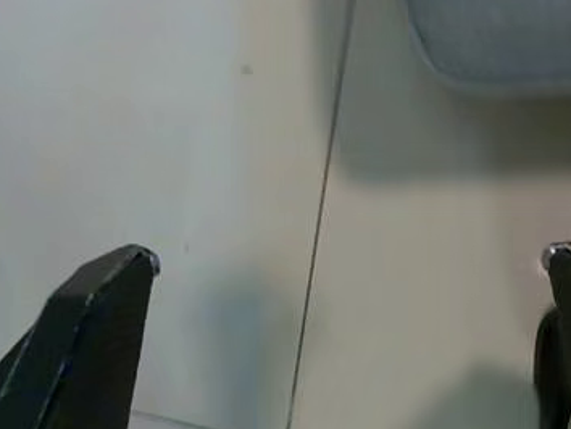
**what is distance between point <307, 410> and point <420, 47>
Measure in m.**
0.470 m

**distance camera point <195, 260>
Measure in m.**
0.694 m

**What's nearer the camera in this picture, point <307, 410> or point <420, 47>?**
Point <420, 47>

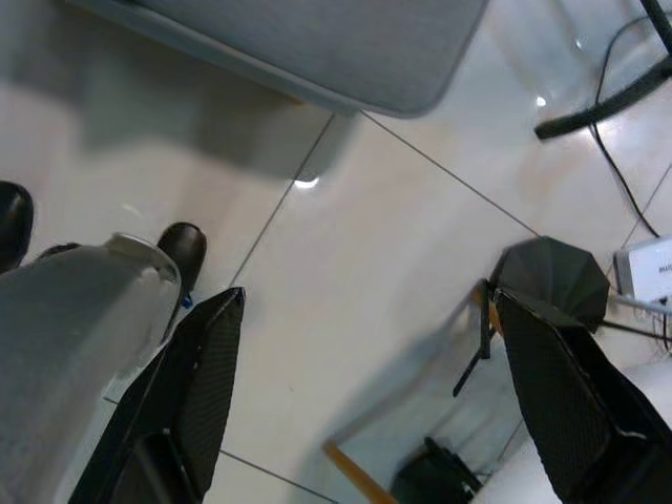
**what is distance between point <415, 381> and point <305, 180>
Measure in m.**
0.384 m

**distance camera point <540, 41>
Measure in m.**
0.665 m

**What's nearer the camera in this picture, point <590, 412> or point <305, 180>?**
Point <590, 412>

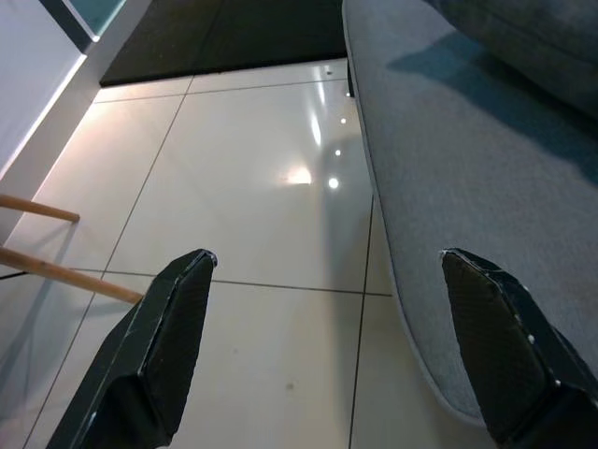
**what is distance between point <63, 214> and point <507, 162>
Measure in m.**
0.969 m

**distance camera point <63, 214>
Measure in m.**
0.925 m

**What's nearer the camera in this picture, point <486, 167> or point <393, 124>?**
Point <486, 167>

